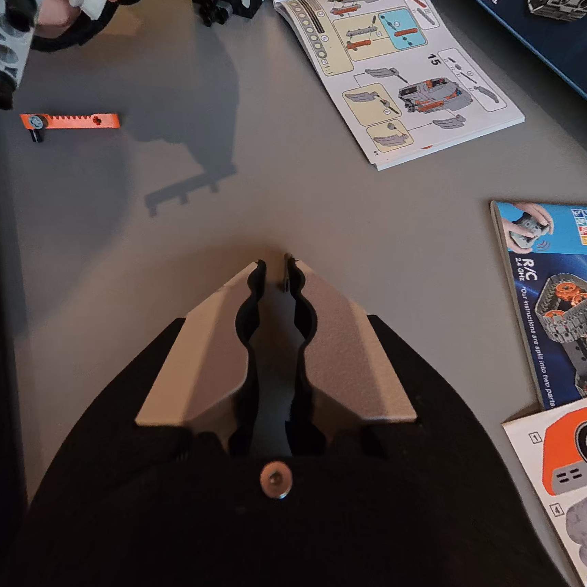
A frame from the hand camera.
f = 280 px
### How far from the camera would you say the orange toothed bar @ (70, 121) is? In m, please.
Approx. 0.169 m

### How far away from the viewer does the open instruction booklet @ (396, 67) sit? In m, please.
Approx. 0.216 m

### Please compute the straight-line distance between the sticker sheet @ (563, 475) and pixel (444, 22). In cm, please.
Approx. 33.5 cm

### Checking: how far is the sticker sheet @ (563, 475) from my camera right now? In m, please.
Approx. 0.136 m

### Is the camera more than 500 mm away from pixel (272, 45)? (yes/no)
No

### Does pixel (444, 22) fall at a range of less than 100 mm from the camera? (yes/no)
No

